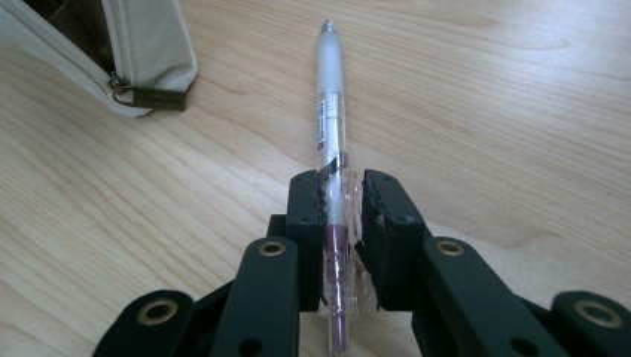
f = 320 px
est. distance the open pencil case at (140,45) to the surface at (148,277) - 8.8 centimeters.
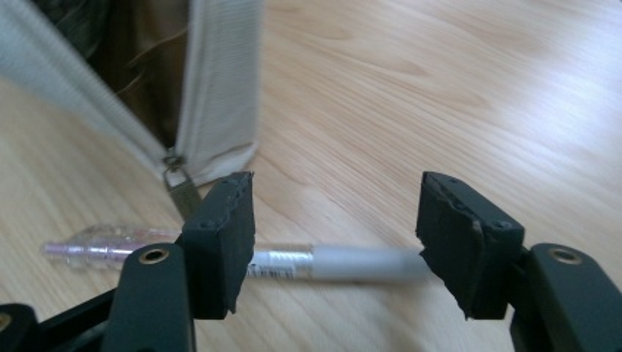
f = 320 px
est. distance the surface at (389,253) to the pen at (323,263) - 2.4 centimeters.
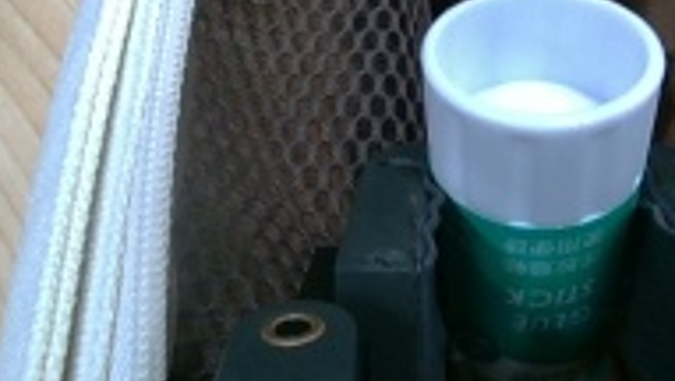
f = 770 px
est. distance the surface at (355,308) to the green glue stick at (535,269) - 2.1 centimeters.
